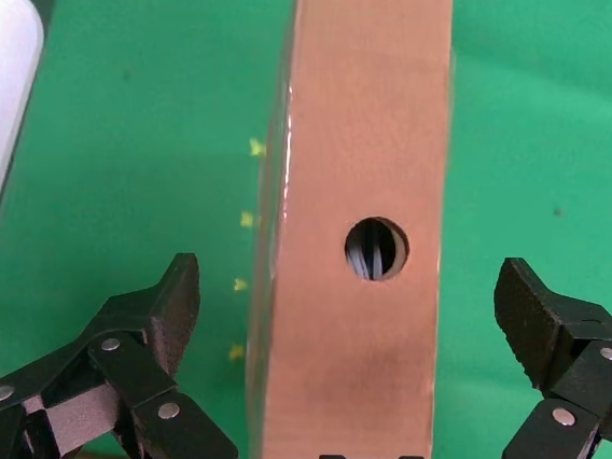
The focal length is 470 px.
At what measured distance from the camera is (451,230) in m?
0.391

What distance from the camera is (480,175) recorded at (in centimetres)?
39.5

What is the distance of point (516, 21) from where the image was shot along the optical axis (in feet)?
1.352

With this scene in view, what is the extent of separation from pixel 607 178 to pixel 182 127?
36.6 centimetres

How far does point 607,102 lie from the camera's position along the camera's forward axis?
1.340 feet

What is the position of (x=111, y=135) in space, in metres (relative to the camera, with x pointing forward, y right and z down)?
(0.386, -0.157, -0.076)

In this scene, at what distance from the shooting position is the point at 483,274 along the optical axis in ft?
1.276

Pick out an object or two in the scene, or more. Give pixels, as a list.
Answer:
- cardboard box (359, 226)

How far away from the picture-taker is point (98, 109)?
0.388 meters

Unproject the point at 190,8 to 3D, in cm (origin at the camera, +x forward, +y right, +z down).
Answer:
(40.2, -9.7, -18.6)

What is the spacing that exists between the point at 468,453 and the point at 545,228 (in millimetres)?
198

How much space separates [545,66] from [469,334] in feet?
0.801

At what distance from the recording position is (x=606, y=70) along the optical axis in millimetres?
412

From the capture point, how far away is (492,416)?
0.381 meters

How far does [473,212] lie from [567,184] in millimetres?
88
